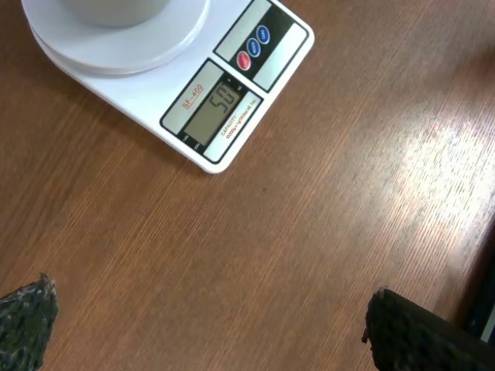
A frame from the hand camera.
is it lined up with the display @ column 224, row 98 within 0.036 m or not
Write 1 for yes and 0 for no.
1
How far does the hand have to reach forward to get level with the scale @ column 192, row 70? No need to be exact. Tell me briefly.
0.21 m ahead.
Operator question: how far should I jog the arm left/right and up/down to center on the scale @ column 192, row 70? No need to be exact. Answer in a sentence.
Move the gripper 0.02 m to the left and 0.04 m up.
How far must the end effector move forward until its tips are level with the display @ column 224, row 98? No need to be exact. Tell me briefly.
Something like 0.20 m.
